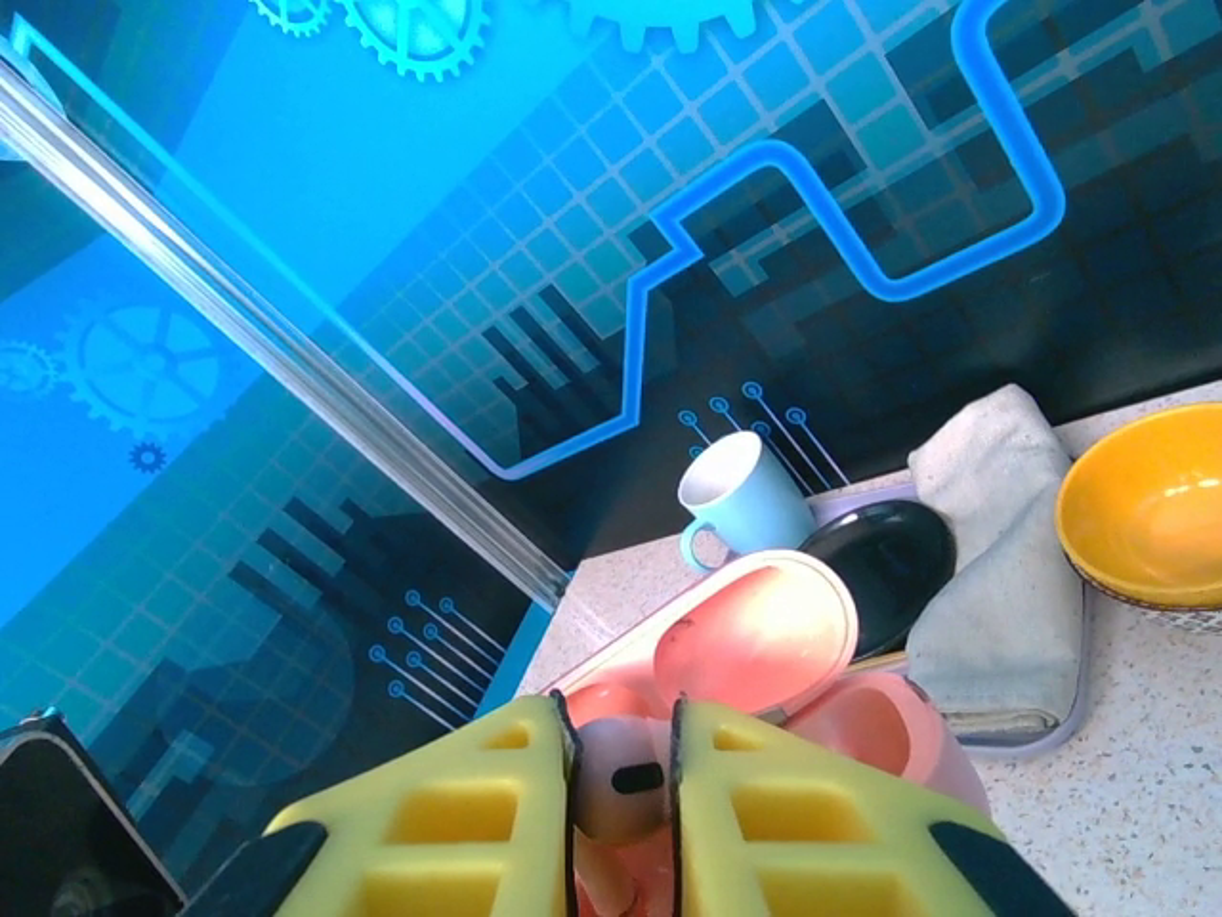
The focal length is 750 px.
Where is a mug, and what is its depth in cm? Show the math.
Pixel: (739, 495)
Endpoints: (688, 511), (793, 482)
Span in pixels = √((793 − 688)² + (511 − 482)²) = 109 px
Real span ≈ 8.9 cm
Depth = focal length × real span ÷ span in pixels = 750 × 8.9 ÷ 109 = 61.2 cm
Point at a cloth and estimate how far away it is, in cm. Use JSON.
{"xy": [995, 644], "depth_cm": 41.2}
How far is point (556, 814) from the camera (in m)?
0.064
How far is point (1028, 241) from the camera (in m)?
0.469
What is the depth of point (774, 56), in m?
0.449
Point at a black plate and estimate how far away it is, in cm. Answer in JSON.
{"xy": [888, 549], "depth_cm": 54.5}
